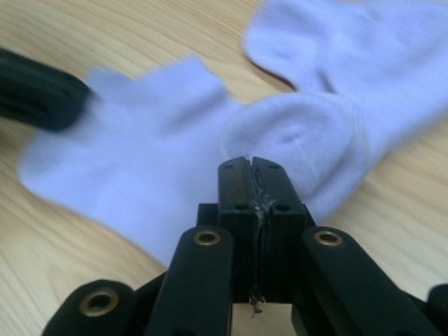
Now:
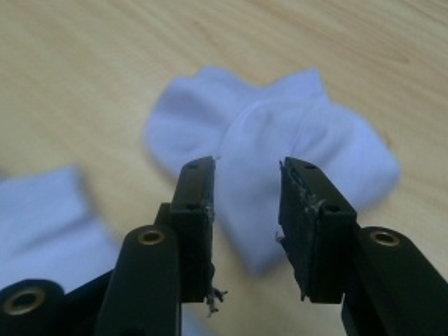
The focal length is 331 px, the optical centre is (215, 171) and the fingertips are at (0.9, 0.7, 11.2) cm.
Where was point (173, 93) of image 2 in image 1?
[275, 6]
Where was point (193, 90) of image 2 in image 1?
[293, 3]
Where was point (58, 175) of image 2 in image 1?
[183, 66]
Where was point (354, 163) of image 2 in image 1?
out of view
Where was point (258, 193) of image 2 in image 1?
[376, 79]
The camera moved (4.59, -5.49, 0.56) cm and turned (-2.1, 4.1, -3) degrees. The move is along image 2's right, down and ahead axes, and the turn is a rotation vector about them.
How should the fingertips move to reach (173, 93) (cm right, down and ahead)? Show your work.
Match in image 1: (275, 6)
Lens distortion: small
Corrected for the turn = (275, 6) rotated by (2.1, -4.1, 3) degrees = (261, -5)
Disparity in y = -5 − 93 = -98 px
Pixels from centre = -5 − 171 = -176 px
Depth = (focal length × move down − pixels from centre × move ahead) ÷ disparity = (331 × (-5.49) − (-176) × 0.56) ÷ (-98) = (-1817.19 − (-98.56)) ÷ (-98) = -1718.63 ÷ (-98) = 17.5 cm
Right of the camera = (x − centre x) × depth ÷ focal length = (173 − 215) × 17.5 ÷ 331 = -2.2 cm
Down from the camera = (y − centre y) × depth ÷ focal length = (93 − 171) × 17.5 ÷ 331 = -4.1 cm
Offset = (right, down, depth) − fingertips = (-2.2, -4.1, 17.5) − (0.9, 0.7, 11.2) = (-3.1, -4.8, 6.3) cm
Between the fingers? no
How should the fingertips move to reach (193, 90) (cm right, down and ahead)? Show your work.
Match in image 1: (293, 3)
Lens distortion: small
Corrected for the turn = (293, 3) rotated by (2.1, -4.1, 3) degrees = (279, -6)
Disparity in y = -6 − 90 = -96 px
Pixels from centre = -6 − 171 = -177 px
Depth = (focal length × move down − pixels from centre × move ahead) ÷ disparity = (331 × (-5.49) − (-177) × 0.56) ÷ (-96) = (-1817.19 − (-99.12)) ÷ (-96) = -1718.07 ÷ (-96) = 17.9 cm
Right of the camera = (x − centre x) × depth ÷ focal length = (193 − 215) × 17.9 ÷ 331 = -1.2 cm
Down from the camera = (y − centre y) × depth ÷ focal length = (90 − 171) × 17.9 ÷ 331 = -4.4 cm
Offset = (right, down, depth) − fingertips = (-1.2, -4.4, 17.9) − (0.9, 0.7, 11.2) = (-2.1, -5.1, 6.7) cm
Between the fingers? no
